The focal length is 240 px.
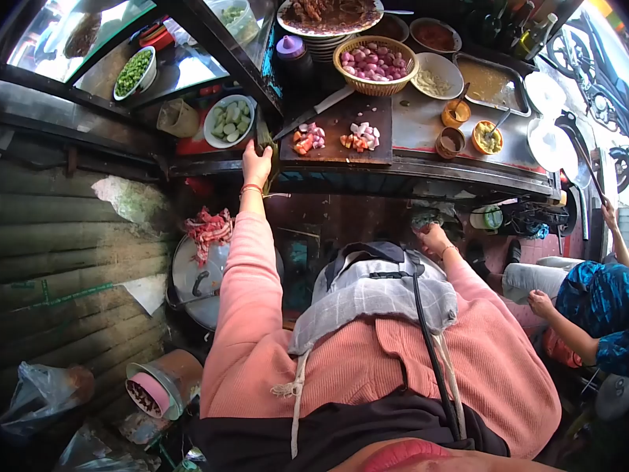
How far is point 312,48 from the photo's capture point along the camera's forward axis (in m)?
0.452

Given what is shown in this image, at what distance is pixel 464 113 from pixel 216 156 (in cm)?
70.8

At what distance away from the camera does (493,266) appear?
3.974 ft

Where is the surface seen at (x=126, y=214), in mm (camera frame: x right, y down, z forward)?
(-569, -63, 565)

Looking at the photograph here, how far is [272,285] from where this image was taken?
0.380m

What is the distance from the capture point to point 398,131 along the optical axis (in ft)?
1.750

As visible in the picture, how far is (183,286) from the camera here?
0.713 meters

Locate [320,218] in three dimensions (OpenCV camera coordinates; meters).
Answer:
(0.033, -0.100, 1.398)

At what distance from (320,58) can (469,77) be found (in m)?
0.420

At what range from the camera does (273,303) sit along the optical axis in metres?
0.364

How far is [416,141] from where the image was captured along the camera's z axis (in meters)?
0.522

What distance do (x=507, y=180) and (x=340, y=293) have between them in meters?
0.524

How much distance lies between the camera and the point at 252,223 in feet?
1.396

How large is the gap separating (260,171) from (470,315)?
44.9cm

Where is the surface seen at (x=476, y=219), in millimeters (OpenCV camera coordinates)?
(922, -91, 1148)

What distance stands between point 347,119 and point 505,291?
1.035 meters

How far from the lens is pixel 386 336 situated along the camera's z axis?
0.671 ft

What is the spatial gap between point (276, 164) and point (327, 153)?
0.417ft
